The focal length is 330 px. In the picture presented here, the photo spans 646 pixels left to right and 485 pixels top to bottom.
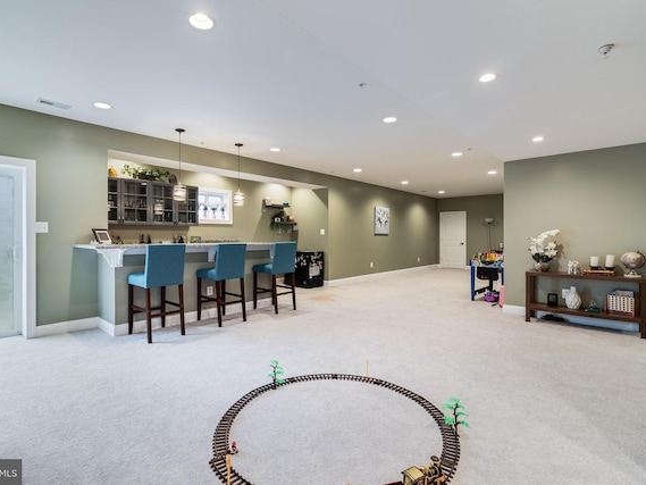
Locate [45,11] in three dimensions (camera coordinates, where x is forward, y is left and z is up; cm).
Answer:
(197, 170, 141)

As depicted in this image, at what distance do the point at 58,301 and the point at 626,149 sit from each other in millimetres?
7086

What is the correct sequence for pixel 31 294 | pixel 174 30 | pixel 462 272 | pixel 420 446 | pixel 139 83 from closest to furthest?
pixel 420 446 < pixel 174 30 < pixel 139 83 < pixel 31 294 < pixel 462 272

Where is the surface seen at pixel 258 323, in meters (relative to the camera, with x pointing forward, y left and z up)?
(4.28, 0.84, -1.04)

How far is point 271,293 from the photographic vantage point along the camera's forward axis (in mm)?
5180

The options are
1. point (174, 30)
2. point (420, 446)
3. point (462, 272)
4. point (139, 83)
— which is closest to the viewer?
point (420, 446)

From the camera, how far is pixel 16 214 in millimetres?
3595

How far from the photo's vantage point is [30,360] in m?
2.89

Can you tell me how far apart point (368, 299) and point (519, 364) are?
3.09m

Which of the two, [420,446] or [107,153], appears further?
[107,153]

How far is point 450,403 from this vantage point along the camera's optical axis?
198 cm

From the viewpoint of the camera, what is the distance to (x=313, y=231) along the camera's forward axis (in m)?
7.78

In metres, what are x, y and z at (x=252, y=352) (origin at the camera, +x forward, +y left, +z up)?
(3.20, 0.69, -1.07)

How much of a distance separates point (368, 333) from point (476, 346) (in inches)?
44.1

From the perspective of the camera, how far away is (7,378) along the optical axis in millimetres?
2523

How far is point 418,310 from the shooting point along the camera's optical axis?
16.9 feet

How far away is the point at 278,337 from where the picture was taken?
369 cm

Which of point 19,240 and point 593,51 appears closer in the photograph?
point 593,51

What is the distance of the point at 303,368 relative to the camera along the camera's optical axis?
9.34 ft

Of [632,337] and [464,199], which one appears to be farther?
[464,199]

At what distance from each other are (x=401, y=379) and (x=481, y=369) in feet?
2.55

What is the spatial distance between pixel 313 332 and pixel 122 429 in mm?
2297

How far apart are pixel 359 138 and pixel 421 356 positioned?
295cm
